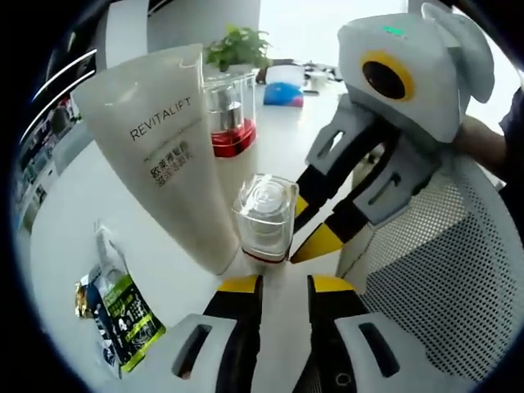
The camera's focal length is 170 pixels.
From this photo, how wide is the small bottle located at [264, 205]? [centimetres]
2.8
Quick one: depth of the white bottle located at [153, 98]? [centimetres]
4.1
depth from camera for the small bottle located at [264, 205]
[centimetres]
8.1
